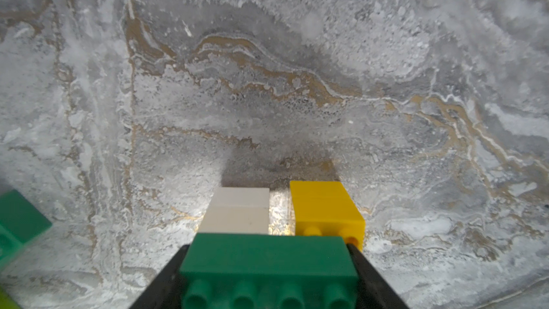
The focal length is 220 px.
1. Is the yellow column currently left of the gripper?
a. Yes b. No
b. No
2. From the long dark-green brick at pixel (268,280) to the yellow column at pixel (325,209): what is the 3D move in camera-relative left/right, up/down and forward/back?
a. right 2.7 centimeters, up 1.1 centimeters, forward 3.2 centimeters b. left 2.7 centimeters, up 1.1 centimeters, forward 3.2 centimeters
a. right 2.7 centimeters, up 1.1 centimeters, forward 3.2 centimeters
